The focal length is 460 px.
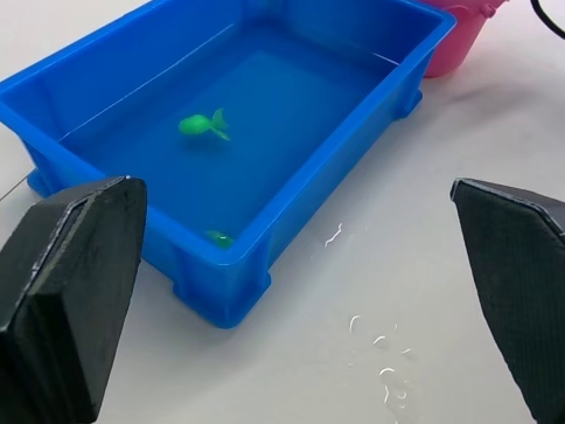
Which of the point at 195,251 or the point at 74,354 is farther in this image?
the point at 195,251

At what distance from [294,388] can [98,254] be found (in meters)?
0.158

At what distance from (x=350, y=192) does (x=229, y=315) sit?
118 millimetres

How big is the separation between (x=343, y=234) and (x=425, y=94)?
171 millimetres

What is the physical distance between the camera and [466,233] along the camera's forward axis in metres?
0.092

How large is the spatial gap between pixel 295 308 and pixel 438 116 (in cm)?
20.8

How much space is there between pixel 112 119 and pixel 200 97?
0.064m

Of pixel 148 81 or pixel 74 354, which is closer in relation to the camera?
pixel 74 354

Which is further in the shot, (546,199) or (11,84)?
(11,84)

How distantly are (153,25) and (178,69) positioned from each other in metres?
0.042

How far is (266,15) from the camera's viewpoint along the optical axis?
0.385 meters

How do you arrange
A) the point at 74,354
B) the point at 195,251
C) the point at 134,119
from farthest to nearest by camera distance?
1. the point at 134,119
2. the point at 195,251
3. the point at 74,354

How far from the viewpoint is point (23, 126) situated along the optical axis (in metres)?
0.206

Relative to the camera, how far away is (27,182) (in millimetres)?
259

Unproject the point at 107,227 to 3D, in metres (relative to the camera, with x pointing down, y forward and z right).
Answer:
(0.002, 0.071, -0.028)

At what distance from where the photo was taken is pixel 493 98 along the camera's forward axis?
1.243 feet

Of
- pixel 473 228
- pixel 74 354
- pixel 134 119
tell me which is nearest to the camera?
pixel 74 354

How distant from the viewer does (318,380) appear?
207 mm

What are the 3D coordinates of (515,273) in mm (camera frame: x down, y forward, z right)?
(10, 75, 38)

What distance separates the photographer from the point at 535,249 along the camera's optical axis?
0.070 m

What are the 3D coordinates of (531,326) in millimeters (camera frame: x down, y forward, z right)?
(18, 72, 39)

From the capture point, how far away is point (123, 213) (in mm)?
80

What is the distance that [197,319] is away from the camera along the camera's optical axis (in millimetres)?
220
